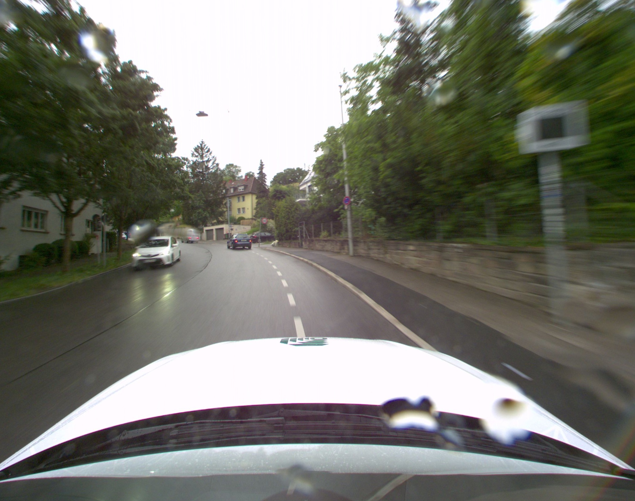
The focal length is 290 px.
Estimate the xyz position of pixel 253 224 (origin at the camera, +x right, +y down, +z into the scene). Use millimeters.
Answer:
(-11480, -4638, 50545)

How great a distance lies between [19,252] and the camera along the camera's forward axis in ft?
47.8

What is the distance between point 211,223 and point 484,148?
221ft

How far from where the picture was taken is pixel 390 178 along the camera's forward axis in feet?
32.3

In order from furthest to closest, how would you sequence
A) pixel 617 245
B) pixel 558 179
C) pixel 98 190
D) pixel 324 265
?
pixel 98 190 → pixel 324 265 → pixel 558 179 → pixel 617 245

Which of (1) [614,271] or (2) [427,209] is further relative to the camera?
(2) [427,209]

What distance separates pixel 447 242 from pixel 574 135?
3.73m

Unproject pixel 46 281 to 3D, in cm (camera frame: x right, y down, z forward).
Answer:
(-972, 110, 981)

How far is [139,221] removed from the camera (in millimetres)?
23759

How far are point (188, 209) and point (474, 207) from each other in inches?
2531

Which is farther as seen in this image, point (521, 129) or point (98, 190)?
point (98, 190)

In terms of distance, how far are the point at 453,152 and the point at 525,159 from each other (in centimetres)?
158

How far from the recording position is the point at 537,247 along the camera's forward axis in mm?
5012

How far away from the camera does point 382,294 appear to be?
250 inches

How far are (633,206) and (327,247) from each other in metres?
14.5

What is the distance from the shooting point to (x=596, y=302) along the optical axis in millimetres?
4432

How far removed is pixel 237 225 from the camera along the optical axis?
180 feet

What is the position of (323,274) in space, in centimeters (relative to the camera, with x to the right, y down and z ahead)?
(16, 78, 966)

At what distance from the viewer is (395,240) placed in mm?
10323

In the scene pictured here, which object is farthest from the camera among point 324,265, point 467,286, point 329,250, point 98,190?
point 329,250

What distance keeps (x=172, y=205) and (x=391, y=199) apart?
23.9 m

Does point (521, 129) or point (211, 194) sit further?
point (211, 194)

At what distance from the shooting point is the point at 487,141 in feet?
19.8
